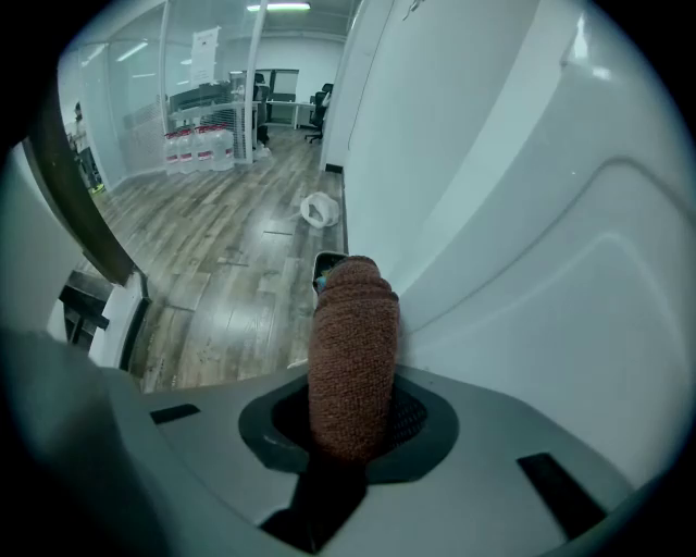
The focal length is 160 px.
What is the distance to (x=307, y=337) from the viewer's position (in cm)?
69.2

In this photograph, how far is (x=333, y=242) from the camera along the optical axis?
3.521ft

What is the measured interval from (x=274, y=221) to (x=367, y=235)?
30.98 inches

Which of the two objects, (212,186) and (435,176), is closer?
(435,176)

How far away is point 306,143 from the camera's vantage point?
2.530 metres

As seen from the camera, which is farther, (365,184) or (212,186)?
(212,186)

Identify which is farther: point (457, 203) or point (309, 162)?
point (309, 162)

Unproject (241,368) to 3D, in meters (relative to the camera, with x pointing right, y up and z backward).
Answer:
(-0.444, -0.353, -0.546)

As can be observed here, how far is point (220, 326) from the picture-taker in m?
0.606

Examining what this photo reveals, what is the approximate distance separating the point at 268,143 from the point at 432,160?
3336mm

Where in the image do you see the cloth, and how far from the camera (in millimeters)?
[353, 337], 68 millimeters

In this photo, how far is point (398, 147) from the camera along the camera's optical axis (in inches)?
14.88

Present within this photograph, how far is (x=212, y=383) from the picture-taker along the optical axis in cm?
47.3

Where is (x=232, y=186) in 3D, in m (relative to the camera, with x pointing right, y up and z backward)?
(-1.121, 0.882, -1.216)

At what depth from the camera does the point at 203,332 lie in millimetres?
567

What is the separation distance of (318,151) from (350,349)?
314.8 cm

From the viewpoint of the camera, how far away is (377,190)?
529 mm

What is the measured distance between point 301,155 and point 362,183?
2033 millimetres
